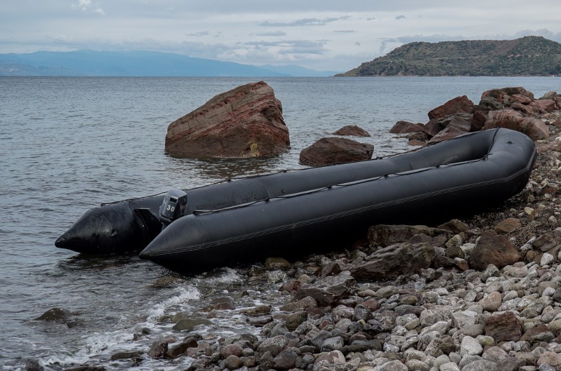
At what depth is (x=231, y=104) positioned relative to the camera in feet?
60.2

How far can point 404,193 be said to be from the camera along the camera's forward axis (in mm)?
9227

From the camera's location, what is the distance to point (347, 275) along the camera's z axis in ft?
24.4

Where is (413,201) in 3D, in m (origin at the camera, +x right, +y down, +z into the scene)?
(2.11, 0.25, 9.23)

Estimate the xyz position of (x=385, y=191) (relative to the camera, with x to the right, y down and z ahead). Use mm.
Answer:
(1663, 93, 9148)

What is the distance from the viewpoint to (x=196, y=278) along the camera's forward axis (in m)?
7.92

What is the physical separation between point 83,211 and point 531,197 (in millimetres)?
8569

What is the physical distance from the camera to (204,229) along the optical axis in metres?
7.81

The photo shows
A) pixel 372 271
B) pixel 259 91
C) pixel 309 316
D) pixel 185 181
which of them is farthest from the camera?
pixel 259 91

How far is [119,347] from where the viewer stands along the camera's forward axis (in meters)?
5.98

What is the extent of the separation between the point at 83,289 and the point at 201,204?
86.8 inches

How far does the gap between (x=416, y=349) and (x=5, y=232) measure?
323 inches

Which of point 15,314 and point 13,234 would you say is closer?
point 15,314

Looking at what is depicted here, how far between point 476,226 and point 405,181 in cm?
140

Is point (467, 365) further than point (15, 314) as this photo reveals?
No

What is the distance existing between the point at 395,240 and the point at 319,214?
1.25 m

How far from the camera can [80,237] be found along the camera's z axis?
8.70m

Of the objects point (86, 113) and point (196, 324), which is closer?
point (196, 324)

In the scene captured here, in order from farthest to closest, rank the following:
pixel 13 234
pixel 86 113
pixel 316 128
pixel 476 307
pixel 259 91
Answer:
1. pixel 86 113
2. pixel 316 128
3. pixel 259 91
4. pixel 13 234
5. pixel 476 307

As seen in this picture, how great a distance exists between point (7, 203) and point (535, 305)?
11067 mm

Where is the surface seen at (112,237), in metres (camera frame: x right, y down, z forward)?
(-2.55, 0.78, 8.81)

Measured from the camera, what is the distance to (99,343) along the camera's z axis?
19.9 feet

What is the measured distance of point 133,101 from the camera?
184 feet
